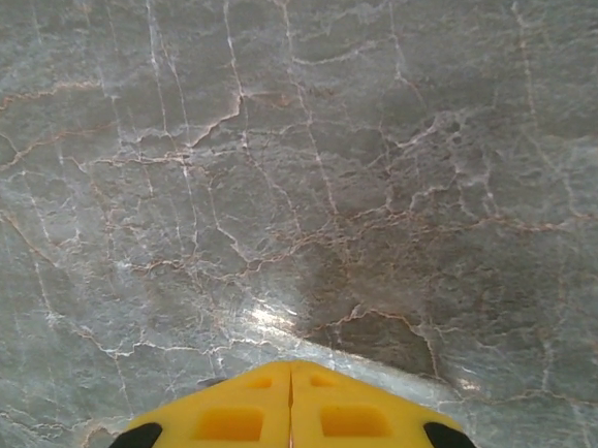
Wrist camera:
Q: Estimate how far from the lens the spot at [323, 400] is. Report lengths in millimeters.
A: 70 millimeters
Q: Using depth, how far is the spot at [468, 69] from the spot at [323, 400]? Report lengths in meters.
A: 0.069 meters
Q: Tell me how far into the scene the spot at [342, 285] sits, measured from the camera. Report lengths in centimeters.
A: 10.0 centimeters
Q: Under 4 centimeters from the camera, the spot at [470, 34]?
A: no
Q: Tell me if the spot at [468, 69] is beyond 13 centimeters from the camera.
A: no
